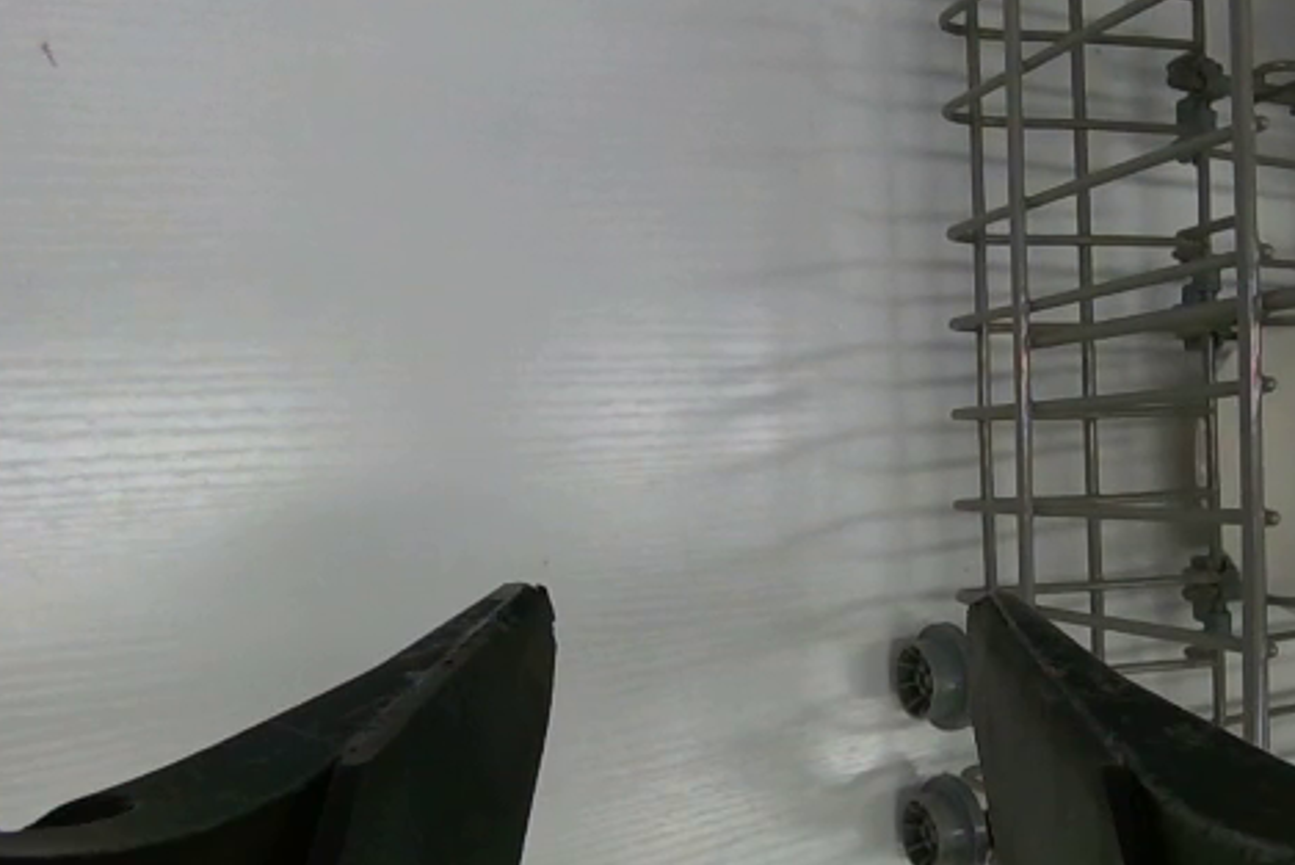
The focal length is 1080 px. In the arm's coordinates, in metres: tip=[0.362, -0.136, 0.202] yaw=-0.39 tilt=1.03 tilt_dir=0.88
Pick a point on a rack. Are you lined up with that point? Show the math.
Rack: at (1119, 286)
Where the gripper would land if lowered straight down: (511, 586)
Gap right in the picture: about 0.172 m
Gap up in the picture: about 0.091 m
Picture right, in the arm's axes = (cos(yaw), sin(yaw)) = (cos(-0.39), sin(-0.39)) = (0.925, -0.380)
Picture up, in the arm's axes = (-sin(yaw), cos(yaw)) = (0.380, 0.925)
Move = gap right * picture right + gap up * picture up = 0.172 * (0.925, -0.380) + 0.091 * (0.380, 0.925) = (0.194, 0.019) m
Goal = tip + move = (0.362, -0.136) + (0.194, 0.019) = (0.556, -0.117) m
Length of the move = sqrt(0.194^2 + 0.019^2) = 0.195 m
Lined up (within 0.02 m)? 0.195 >= 0.02, so no
